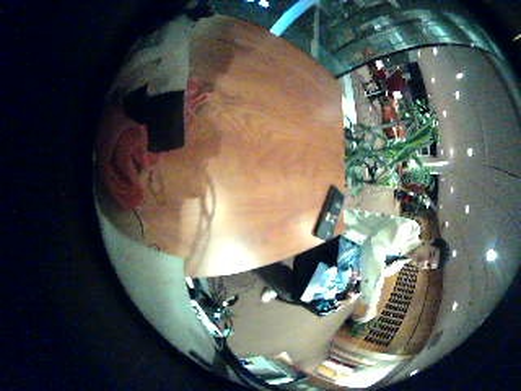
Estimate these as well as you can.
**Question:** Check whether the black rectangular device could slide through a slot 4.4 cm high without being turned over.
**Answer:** yes

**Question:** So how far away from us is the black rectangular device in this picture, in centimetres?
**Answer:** 31.7 cm

